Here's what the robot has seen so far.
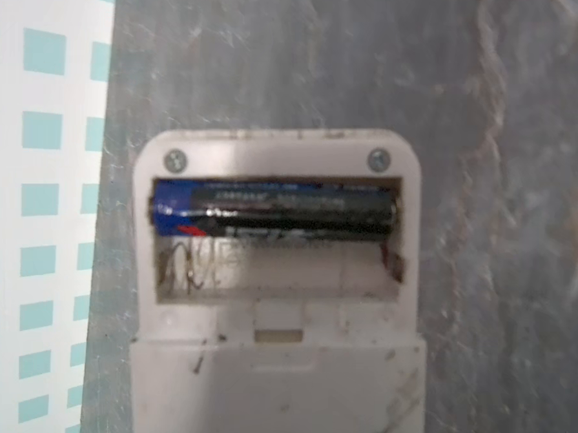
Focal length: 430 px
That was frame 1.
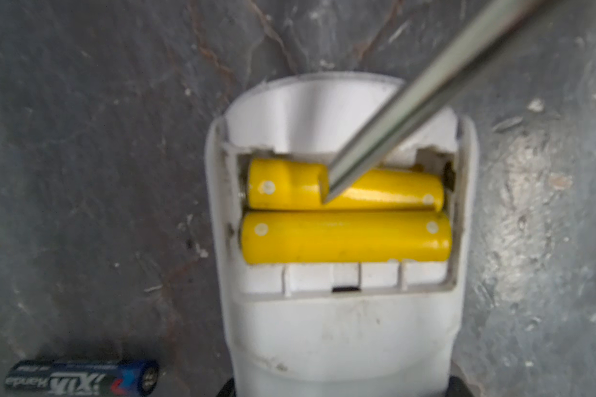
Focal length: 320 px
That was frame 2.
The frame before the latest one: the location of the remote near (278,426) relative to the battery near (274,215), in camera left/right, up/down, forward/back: 0.00 m right, 0.04 m down and 0.00 m forward
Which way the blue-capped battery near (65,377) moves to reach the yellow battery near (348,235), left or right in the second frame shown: right.
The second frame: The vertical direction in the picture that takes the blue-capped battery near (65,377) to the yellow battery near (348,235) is up.
